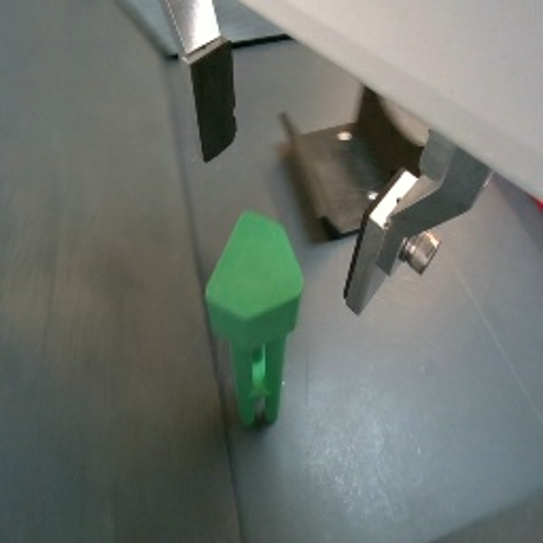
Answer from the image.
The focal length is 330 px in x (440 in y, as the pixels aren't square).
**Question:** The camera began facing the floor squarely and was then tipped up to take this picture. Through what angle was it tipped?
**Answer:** 34°

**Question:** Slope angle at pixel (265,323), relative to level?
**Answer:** 88°

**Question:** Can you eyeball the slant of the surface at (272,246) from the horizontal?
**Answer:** 3°

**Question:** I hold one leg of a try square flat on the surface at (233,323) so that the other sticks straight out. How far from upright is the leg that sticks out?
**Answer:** 87°

